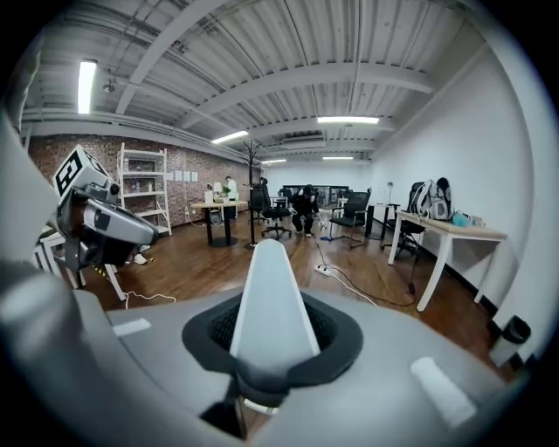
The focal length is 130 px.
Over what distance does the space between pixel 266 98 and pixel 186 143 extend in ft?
8.65

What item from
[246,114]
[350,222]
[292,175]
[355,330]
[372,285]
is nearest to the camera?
[355,330]

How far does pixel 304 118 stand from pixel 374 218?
166.95 inches

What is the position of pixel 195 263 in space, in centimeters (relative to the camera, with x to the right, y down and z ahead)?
(-110.8, 59.1, 159.2)

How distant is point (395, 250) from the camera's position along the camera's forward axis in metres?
1.41

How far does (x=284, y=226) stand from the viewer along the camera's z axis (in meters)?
3.57

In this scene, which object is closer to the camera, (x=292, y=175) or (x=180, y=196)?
(x=180, y=196)

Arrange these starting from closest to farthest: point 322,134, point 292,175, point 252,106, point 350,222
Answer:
point 350,222, point 252,106, point 322,134, point 292,175

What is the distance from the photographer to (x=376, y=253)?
72.07 inches

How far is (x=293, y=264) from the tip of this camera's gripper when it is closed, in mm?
1666

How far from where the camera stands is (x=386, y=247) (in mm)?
2018

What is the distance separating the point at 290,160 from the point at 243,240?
4.67 metres

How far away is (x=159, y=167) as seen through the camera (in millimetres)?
2612

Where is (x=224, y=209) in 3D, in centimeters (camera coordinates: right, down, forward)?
(-89.7, -17.6, 221.1)

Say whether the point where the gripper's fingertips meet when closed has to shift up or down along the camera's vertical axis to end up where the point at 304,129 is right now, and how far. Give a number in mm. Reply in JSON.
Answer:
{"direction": "up", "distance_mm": 2538}

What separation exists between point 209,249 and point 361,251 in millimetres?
2557

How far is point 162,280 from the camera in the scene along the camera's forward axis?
1135 mm

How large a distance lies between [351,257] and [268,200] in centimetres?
183.2

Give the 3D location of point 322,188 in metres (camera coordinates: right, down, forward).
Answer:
(2.082, -1.435, 5.647)

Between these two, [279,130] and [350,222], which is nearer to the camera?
[350,222]

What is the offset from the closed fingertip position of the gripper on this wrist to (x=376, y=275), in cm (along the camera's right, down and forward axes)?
(120.5, 60.8, 117.4)

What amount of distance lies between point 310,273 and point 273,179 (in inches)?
209.46

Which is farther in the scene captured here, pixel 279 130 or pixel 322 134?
pixel 322 134

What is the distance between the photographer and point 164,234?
2673mm

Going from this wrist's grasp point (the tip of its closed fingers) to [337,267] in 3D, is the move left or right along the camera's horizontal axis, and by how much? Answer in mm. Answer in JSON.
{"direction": "right", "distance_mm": 789}

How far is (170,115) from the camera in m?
2.23

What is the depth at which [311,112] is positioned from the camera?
2.72 meters
